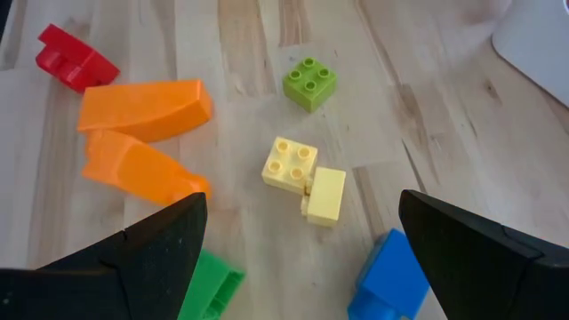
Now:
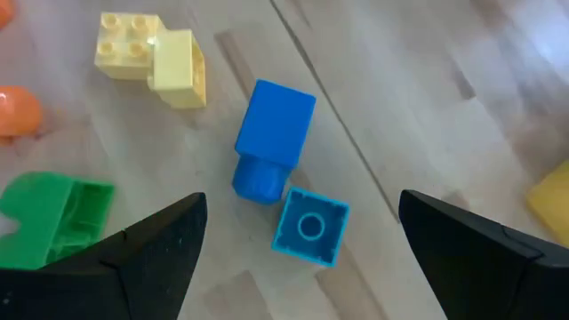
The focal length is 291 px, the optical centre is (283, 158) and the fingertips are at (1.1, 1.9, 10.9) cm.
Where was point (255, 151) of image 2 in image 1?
[378, 291]
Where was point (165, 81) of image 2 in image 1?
[318, 210]
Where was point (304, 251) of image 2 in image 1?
out of view
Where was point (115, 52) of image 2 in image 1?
[280, 170]
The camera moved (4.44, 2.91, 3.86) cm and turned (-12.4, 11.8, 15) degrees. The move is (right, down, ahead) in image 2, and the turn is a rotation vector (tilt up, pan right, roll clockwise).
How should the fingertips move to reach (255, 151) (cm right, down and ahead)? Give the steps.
Same point in image 1: (378, 291)
Lens distortion: small
Without the rotation = (378, 291) rotated by (12.4, -11.8, -15) degrees = (331, 199)
Disparity in x = 331 − 255 = 76 px
Pixels from centre = 331 − 283 = 48 px
Depth = (focal length × move right − pixels from centre × move ahead) ÷ disparity = (291 × 4.44 − 48 × 3.86) ÷ 76 = (1292.04 − 185.28) ÷ 76 = 1106.76 ÷ 76 = 14.6 cm
Right of the camera = (x − centre x) × depth ÷ focal length = (255 − 283) × 14.6 ÷ 291 = -1.4 cm
Down from the camera = (y − centre y) × depth ÷ focal length = (151 − 158) × 14.6 ÷ 291 = -0.4 cm
From the fingertips = (right, down, depth) − fingertips = (-1.4, -0.4, 14.6) − (1.1, 1.9, 10.9) = (-2.5, -2.3, 3.7) cm
Between the fingers? no
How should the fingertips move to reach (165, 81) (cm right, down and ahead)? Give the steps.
Same point in image 1: (318, 210)
Lens distortion: small
Without the rotation = (318, 210) rotated by (12.4, -11.8, -15) degrees = (262, 144)
Disparity in x = 262 − 165 = 97 px
Pixels from centre = 262 − 283 = -21 px
Depth = (focal length × move right − pixels from centre × move ahead) ÷ disparity = (291 × 4.44 − (-21) × 3.86) ÷ 97 = (1292.04 − (-81.06)) ÷ 97 = 1373.1 ÷ 97 = 14.2 cm
Right of the camera = (x − centre x) × depth ÷ focal length = (165 − 283) × 14.2 ÷ 291 = -5.8 cm
Down from the camera = (y − centre y) × depth ÷ focal length = (81 − 158) × 14.2 ÷ 291 = -3.8 cm
From the fingertips = (right, down, depth) − fingertips = (-5.8, -3.8, 14.2) − (1.1, 1.9, 10.9) = (-6.9, -5.7, 3.3) cm
Between the fingers? no
